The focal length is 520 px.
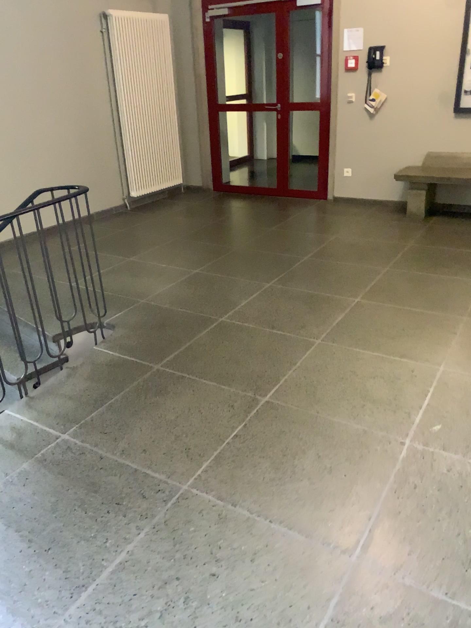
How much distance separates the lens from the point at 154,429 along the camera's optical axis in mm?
2400

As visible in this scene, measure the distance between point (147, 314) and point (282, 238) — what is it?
191 cm

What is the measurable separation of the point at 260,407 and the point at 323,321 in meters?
1.00

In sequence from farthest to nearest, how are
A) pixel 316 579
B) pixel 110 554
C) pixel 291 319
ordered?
pixel 291 319
pixel 110 554
pixel 316 579

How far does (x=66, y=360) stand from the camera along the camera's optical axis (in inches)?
121

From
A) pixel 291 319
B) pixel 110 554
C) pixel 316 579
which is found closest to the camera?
pixel 316 579

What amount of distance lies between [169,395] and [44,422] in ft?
1.99

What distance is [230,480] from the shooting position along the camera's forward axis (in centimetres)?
207

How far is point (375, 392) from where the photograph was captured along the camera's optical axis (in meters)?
2.57

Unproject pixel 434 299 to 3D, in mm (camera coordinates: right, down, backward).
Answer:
(1359, -53, -3541)

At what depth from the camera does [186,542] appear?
1.80 m

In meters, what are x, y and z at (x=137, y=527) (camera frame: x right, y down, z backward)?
(-0.35, 0.79, -1.87)

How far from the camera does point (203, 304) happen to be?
365 centimetres

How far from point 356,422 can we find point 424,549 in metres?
0.70

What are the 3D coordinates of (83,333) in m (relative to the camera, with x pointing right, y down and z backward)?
(-0.95, 0.17, -3.26)

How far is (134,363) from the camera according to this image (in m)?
2.95

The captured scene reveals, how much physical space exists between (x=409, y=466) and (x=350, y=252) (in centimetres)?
268

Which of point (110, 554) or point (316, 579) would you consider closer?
point (316, 579)

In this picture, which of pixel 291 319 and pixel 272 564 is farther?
pixel 291 319

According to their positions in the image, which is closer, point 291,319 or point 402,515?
point 402,515

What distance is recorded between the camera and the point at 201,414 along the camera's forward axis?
249 cm

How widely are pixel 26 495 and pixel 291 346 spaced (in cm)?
161

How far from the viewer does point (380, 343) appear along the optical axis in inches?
118
